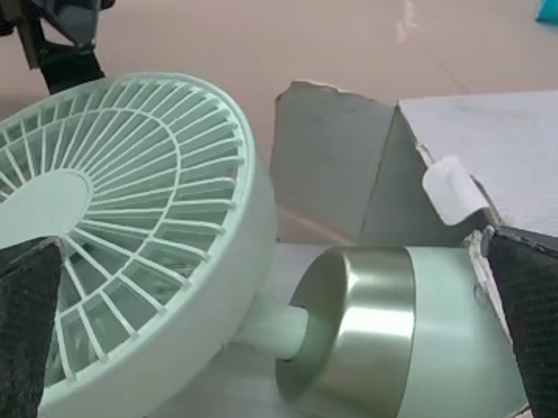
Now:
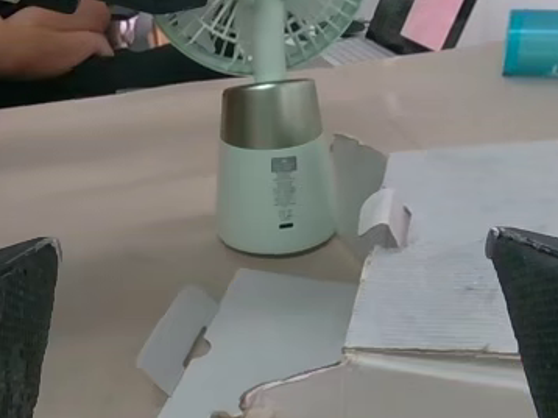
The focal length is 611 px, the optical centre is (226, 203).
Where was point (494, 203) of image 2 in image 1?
out of view
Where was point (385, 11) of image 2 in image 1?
out of view
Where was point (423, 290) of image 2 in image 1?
[497, 177]
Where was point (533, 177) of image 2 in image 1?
out of view
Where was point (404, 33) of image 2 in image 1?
out of view
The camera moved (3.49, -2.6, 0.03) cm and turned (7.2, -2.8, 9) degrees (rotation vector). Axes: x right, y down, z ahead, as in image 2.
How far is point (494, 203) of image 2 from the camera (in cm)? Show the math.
Same point in image 1: out of view, so can't triangulate
Depth by eye ≈ 23.2 cm
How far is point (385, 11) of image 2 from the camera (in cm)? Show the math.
Same point in image 1: out of view, so can't triangulate
Depth by eye ≈ 102.7 cm
